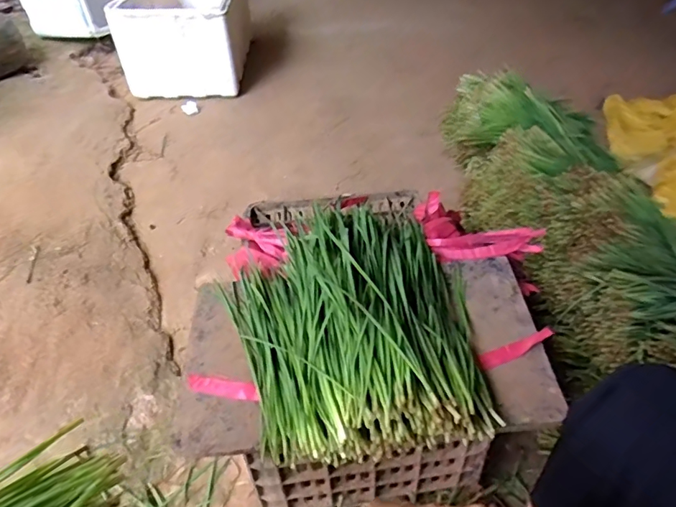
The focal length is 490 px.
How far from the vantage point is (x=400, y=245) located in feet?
2.327

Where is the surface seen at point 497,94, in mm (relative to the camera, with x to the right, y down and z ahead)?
(358, -357, 1074)

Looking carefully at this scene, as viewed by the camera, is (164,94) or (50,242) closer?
(50,242)

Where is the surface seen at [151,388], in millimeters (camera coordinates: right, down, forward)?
(-336, 246, 910)

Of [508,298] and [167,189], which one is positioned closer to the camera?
[508,298]

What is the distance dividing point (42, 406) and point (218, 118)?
111.6 centimetres

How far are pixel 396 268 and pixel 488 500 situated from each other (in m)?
0.412

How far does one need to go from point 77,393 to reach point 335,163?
94.1 cm

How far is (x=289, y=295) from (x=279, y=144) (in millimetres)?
1040

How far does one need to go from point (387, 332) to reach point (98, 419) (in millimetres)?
582

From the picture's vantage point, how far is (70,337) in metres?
0.956

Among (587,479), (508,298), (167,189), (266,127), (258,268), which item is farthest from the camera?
(266,127)

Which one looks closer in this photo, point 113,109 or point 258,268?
point 258,268

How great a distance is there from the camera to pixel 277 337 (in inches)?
24.39

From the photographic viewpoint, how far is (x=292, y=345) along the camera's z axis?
0.595 metres

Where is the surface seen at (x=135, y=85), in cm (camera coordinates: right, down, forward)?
(-69.2, -57.6, 172.5)

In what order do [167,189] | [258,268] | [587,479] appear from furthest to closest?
[167,189], [258,268], [587,479]

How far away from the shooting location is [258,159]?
5.122 ft

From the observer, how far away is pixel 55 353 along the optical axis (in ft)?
3.032

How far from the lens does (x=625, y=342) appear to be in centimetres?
65.0

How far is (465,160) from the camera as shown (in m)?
1.263

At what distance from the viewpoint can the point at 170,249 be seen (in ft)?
3.945

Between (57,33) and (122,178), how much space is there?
1.092 m
